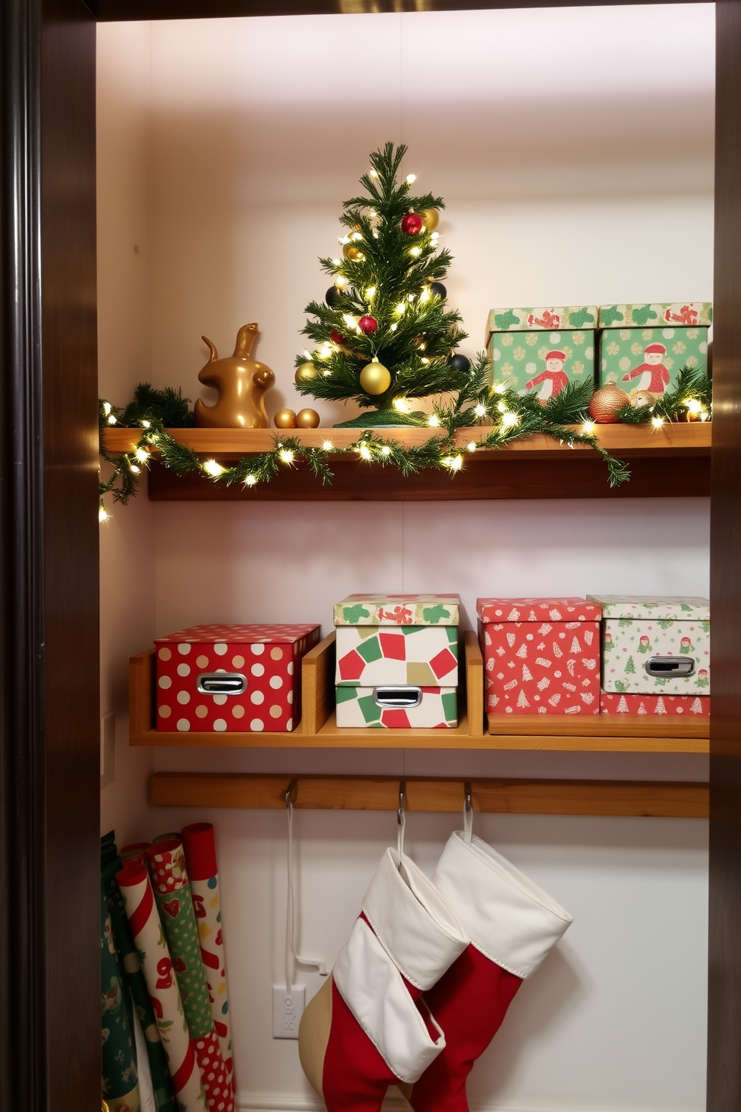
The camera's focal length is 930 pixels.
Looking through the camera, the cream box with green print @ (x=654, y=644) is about 1.57 m away.
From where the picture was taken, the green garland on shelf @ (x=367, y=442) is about 1.49 m away.
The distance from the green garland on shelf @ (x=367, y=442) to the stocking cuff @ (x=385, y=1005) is 0.93 m.
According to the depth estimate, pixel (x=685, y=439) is 1.48 m from the camera.
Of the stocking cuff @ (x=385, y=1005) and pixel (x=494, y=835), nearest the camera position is the stocking cuff @ (x=385, y=1005).
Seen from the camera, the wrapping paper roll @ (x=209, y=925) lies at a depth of 1.73 m.
